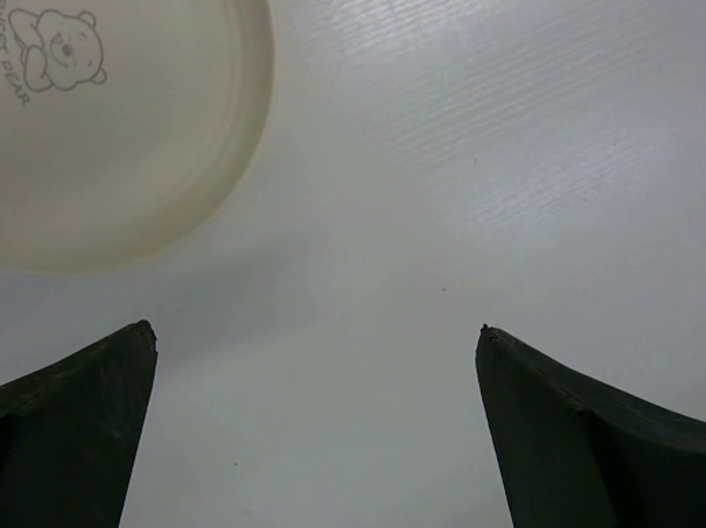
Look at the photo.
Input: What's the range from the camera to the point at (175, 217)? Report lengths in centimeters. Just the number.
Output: 26.3
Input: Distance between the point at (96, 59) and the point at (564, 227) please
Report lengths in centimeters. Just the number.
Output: 25.7
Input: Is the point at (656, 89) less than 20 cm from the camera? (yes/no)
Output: No
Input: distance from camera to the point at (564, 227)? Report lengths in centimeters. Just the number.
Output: 30.9
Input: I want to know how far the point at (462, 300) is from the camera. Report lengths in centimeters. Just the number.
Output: 31.6
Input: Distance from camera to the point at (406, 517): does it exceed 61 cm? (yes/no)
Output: No
